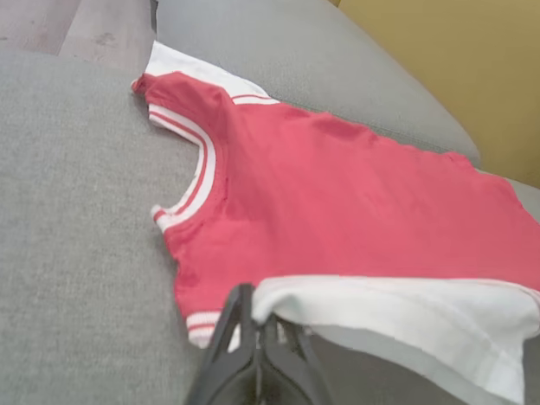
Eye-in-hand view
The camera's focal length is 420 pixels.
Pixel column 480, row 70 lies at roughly 96 cm from the camera.
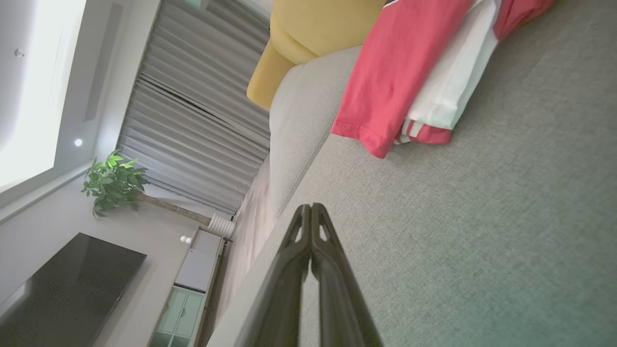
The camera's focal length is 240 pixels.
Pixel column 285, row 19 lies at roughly 112 cm from the camera.
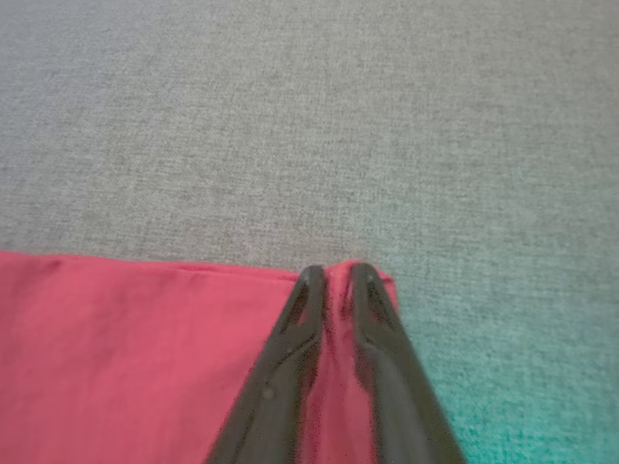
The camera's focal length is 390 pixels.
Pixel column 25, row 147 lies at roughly 15 cm from the camera.
